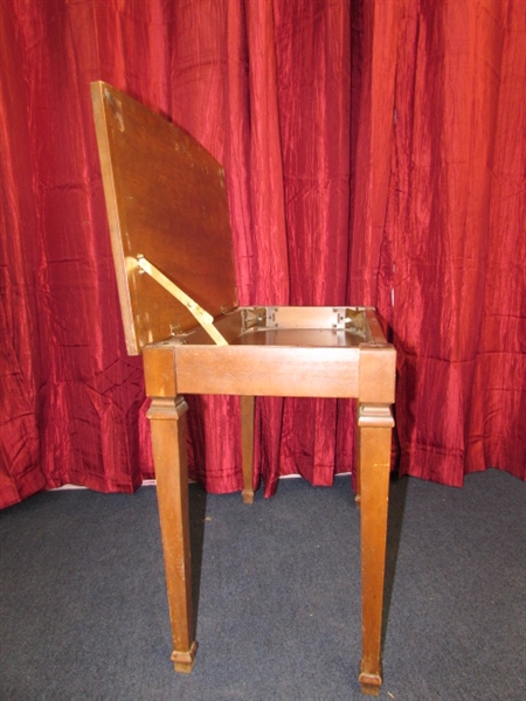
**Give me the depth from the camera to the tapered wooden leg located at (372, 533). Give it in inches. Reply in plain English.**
Close to 29.9 inches.

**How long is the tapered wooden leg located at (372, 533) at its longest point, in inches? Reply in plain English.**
Somewhere around 15.5 inches.

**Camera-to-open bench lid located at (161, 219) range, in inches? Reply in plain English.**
The camera is 34.3 inches from the open bench lid located at (161, 219).

